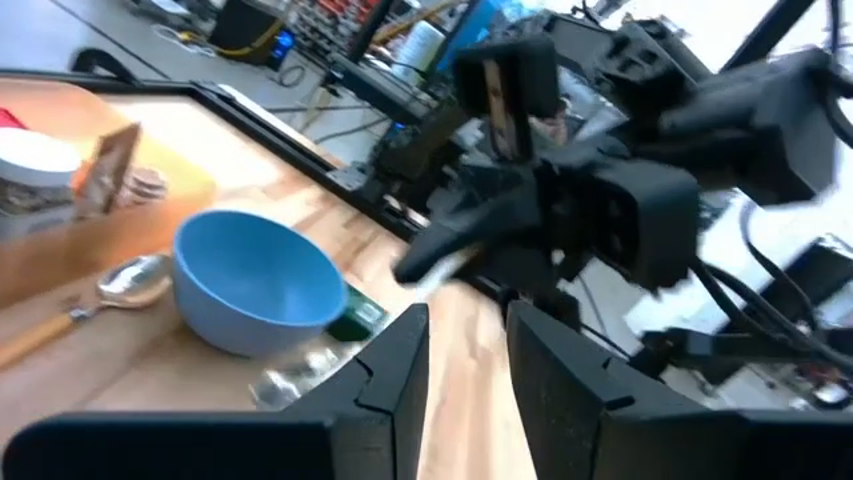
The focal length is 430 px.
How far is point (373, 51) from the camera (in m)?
1.25
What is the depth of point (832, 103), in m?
0.22
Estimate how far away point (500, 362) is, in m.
0.61
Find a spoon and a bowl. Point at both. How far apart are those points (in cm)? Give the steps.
Spoon: at (131, 287), depth ≈ 33.6 cm
Bowl: at (261, 294), depth ≈ 41.3 cm
Offset across the image ≈ 7.5 cm
Depth offset = 41.3 - 33.6 = 7.7 cm
Straight-line distance = √(offset across the image² + depth offset²) = √(7.5² + 7.7²) = 10.7 cm
